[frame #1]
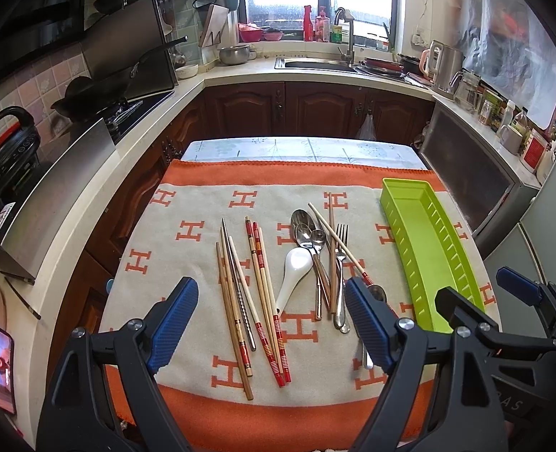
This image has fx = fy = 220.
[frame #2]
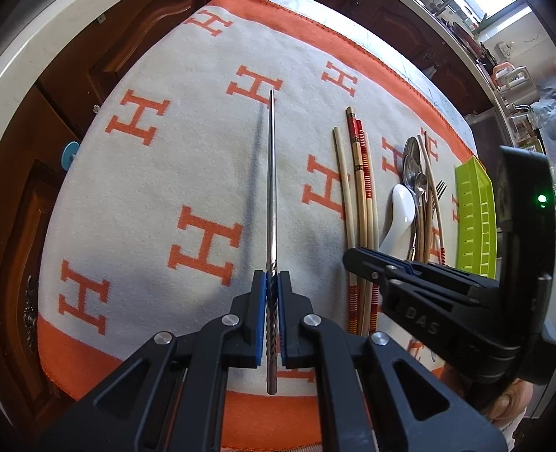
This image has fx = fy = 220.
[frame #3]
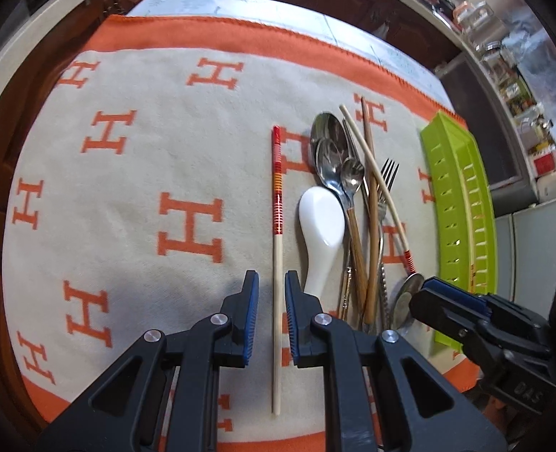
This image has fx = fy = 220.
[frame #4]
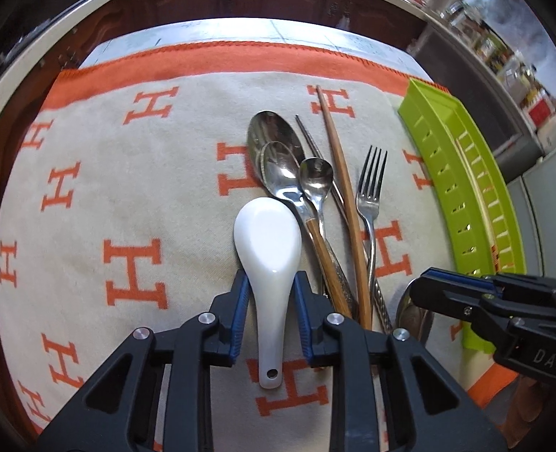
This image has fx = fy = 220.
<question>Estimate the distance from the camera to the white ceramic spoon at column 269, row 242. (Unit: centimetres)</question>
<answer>11.6 cm, roughly.</answer>
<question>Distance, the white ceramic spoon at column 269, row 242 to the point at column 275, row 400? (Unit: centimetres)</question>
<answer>roughly 9.7 cm</answer>
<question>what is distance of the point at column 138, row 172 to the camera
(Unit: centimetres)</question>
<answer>The camera is 13.0 cm from the point at column 138, row 172.</answer>
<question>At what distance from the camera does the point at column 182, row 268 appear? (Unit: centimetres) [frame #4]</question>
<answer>Around 11.9 cm.</answer>
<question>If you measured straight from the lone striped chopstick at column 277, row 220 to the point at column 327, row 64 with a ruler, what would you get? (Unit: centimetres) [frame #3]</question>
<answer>About 20.0 cm.</answer>
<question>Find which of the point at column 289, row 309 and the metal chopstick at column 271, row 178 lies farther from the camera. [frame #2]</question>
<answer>The metal chopstick at column 271, row 178 is further.</answer>
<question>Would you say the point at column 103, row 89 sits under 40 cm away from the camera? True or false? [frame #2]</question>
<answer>true</answer>
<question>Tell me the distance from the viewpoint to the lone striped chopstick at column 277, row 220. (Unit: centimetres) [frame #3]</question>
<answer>15.3 cm.</answer>
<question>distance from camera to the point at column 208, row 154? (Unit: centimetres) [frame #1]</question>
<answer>Roughly 50.5 cm.</answer>
